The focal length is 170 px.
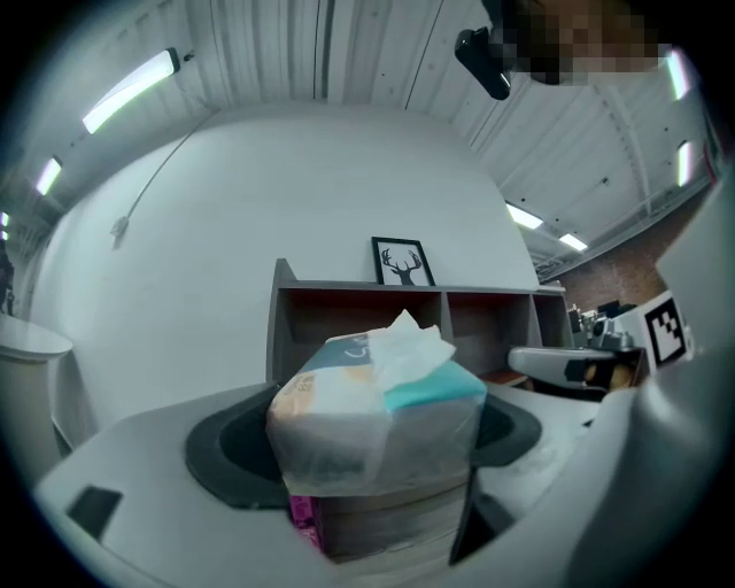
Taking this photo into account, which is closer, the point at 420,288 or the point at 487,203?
the point at 420,288

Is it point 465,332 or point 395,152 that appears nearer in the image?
point 465,332

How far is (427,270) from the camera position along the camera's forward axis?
0.455 m

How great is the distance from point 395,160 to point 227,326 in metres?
0.889

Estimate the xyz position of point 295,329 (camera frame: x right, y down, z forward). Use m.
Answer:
(-0.165, 0.081, 0.373)

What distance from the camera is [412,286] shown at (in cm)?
31.4

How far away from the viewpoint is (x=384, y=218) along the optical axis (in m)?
0.534

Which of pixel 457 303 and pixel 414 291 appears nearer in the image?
pixel 414 291

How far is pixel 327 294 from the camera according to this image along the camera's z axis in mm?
313

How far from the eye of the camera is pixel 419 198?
1.971 feet

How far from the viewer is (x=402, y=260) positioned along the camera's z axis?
46.2 cm

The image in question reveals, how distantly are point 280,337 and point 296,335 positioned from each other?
0.318 ft

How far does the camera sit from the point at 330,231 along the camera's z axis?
486 mm

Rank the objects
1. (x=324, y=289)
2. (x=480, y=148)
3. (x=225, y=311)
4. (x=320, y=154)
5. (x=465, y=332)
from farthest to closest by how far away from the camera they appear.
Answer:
1. (x=480, y=148)
2. (x=320, y=154)
3. (x=465, y=332)
4. (x=225, y=311)
5. (x=324, y=289)

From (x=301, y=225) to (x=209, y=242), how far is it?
30.2cm

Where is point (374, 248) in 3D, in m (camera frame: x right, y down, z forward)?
(0.018, -0.123, 0.465)

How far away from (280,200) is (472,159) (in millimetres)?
1162

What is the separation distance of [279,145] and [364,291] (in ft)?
2.806

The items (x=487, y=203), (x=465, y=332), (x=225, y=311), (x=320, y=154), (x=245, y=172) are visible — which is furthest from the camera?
(x=487, y=203)

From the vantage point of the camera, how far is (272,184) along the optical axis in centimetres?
51.8

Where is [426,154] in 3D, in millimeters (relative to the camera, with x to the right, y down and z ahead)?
(305, -730, 741)

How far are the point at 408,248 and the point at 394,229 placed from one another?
0.289ft

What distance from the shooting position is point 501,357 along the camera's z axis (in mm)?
447
